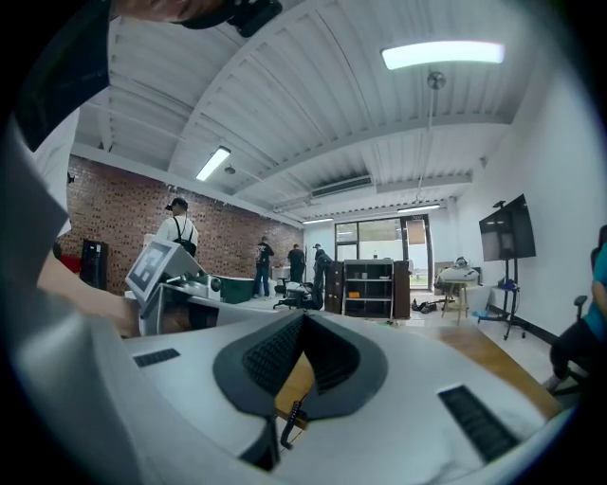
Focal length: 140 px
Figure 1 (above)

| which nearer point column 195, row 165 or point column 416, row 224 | point column 195, row 165 |
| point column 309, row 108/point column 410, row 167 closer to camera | point column 309, row 108 |
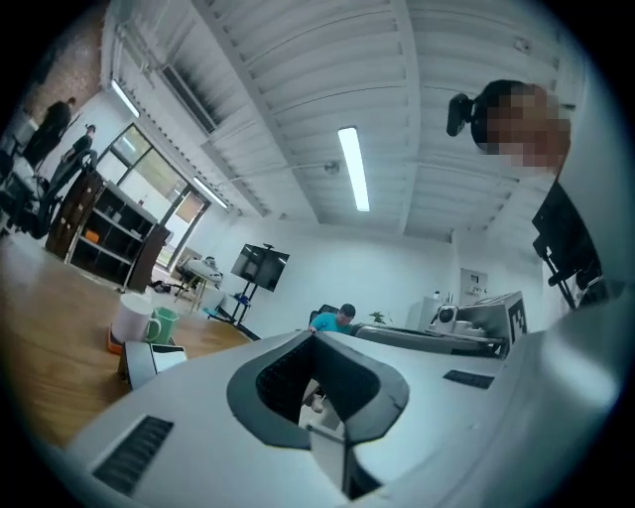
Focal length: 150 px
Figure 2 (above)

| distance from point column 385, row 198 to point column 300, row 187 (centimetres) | 142 |
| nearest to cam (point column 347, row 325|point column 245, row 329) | point column 347, row 325 |
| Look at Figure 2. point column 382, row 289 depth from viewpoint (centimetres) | 224 |
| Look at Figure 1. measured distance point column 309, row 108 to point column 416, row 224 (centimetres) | 473 |
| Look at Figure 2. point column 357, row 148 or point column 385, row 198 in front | point column 357, row 148 |
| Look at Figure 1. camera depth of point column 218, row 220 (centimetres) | 329 |
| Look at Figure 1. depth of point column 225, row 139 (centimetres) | 194 |
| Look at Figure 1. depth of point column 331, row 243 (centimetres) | 503 |
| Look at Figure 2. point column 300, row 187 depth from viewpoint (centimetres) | 243 |
